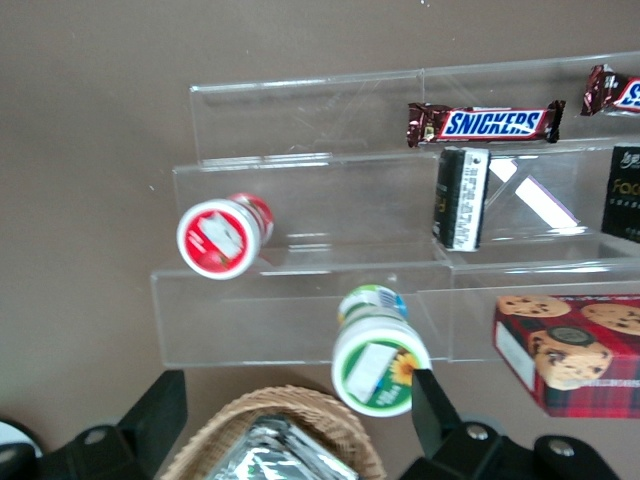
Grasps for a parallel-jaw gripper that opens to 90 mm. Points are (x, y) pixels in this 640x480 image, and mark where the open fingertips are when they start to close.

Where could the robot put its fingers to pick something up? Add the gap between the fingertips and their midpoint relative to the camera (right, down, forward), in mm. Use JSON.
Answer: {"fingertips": [[485, 89], [486, 164]], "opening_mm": 72, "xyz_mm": [162, -113, 384]}

